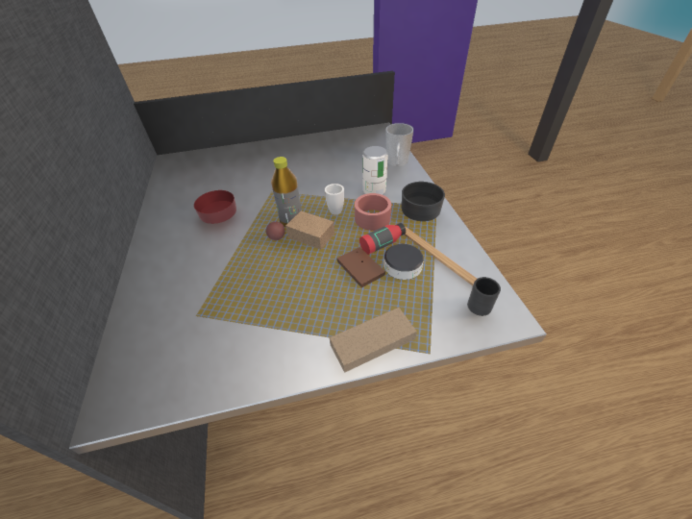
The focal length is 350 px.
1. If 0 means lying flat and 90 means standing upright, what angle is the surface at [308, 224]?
0°.
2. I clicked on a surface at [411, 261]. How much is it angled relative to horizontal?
1°.
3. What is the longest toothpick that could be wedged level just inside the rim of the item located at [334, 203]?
4.1 centimetres.
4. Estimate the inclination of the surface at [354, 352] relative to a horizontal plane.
0°.
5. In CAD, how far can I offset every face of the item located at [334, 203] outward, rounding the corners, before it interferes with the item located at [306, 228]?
5.7 centimetres.
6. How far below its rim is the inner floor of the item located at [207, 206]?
3.4 centimetres.
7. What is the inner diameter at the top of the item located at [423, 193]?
10.2 centimetres.
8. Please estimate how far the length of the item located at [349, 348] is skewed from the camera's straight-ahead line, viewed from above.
66°.
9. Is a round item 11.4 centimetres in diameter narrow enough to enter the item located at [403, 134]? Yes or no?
No.
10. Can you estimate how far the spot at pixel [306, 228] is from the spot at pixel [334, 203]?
11.2 centimetres.
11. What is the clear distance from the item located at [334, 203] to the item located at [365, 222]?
3.3 centimetres.
